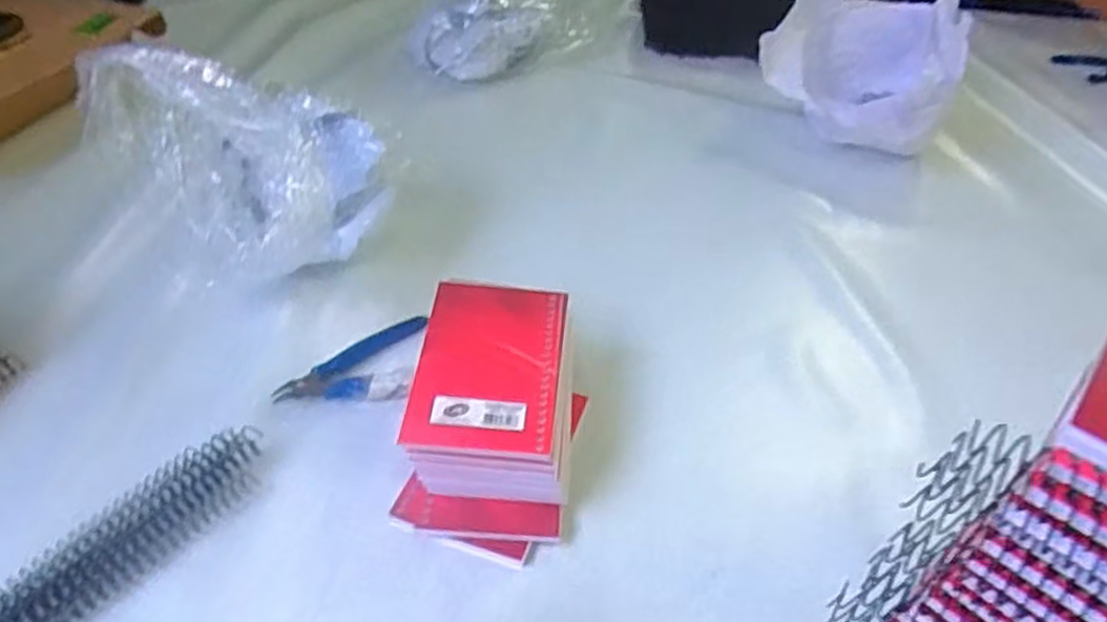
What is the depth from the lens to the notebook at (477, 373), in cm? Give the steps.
Edge pixels: (493, 284), (475, 452)
True size across the line of sight ≈ 9.9 cm
Size in the image = √((493 − 475)² + (452 − 284)²) = 169 px
Focal length ≈ 750 px
Distance = focal length × true size / size in the image = 750 × 9.9 / 169 = 43.9 cm
